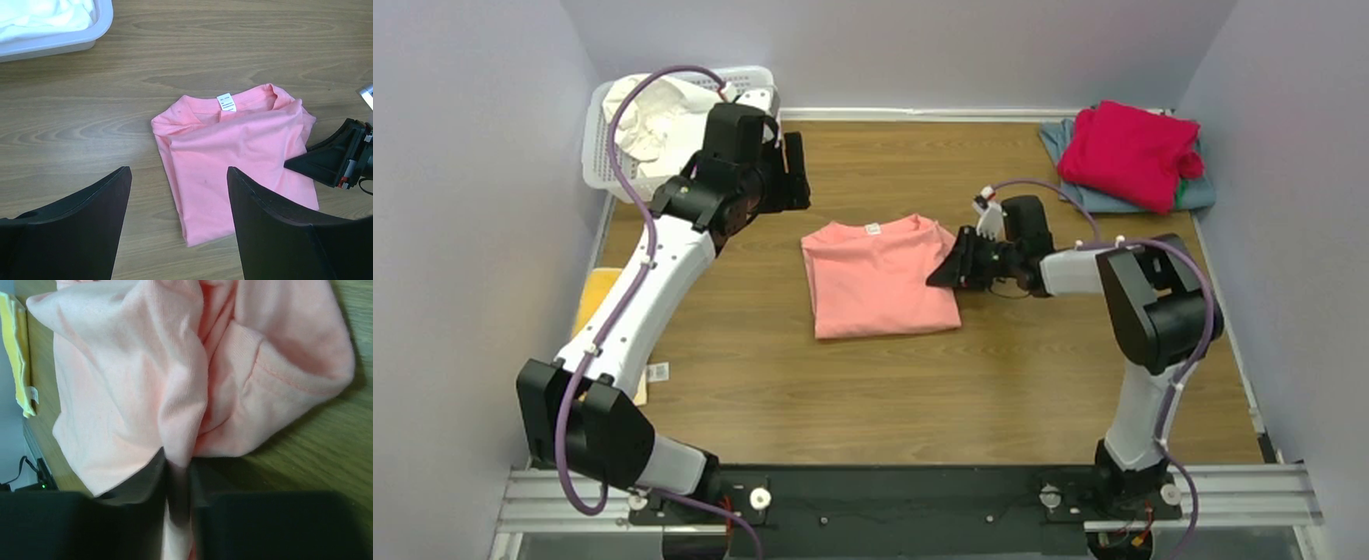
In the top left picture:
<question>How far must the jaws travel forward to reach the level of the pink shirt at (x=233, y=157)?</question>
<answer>138mm.</answer>
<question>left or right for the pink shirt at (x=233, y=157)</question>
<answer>Right.</answer>
